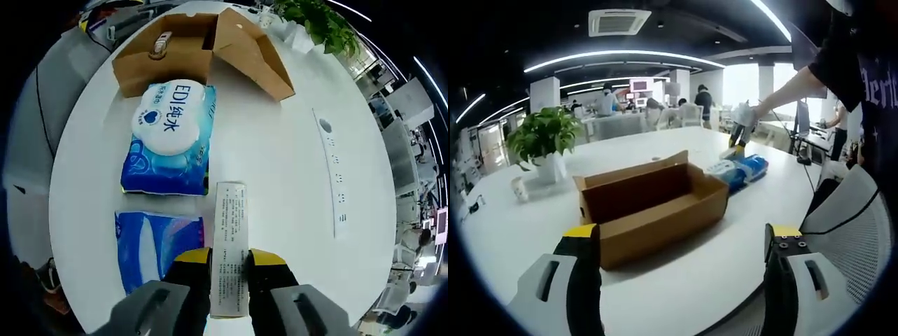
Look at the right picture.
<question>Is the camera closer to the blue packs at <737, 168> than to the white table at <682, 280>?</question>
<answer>no</answer>
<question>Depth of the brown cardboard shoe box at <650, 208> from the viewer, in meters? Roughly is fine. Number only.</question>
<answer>0.36</answer>
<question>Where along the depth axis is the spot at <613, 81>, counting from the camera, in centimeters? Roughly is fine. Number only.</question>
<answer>537</answer>
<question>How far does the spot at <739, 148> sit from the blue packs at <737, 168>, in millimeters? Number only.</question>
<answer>111</answer>
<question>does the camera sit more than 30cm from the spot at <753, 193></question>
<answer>yes</answer>
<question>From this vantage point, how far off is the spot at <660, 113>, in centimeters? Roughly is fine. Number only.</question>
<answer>260</answer>
